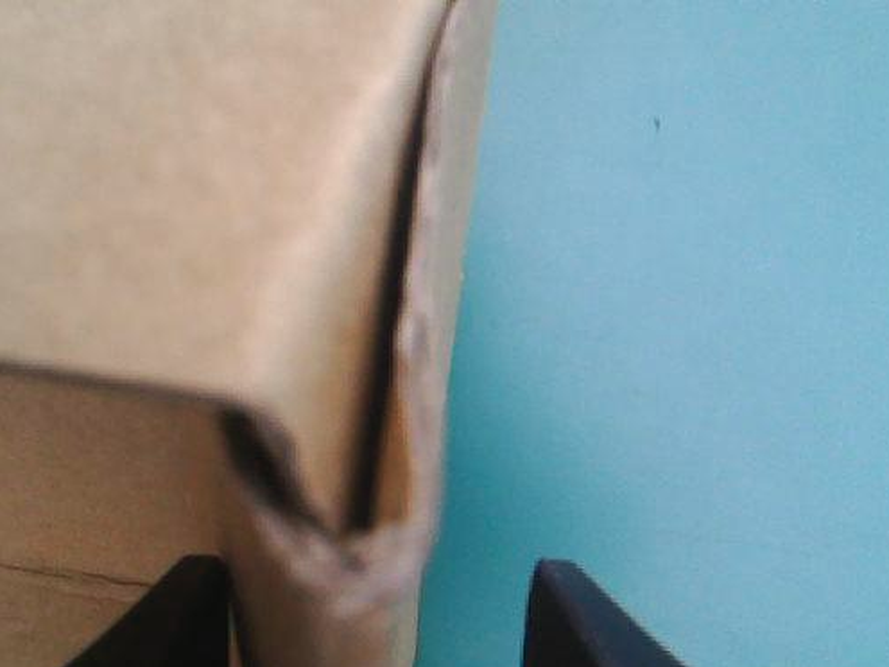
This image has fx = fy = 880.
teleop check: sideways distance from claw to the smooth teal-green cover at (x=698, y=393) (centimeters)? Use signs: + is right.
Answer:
8.4
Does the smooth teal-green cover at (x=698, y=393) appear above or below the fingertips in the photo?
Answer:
above
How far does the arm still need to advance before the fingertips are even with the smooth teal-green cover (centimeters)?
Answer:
11.2
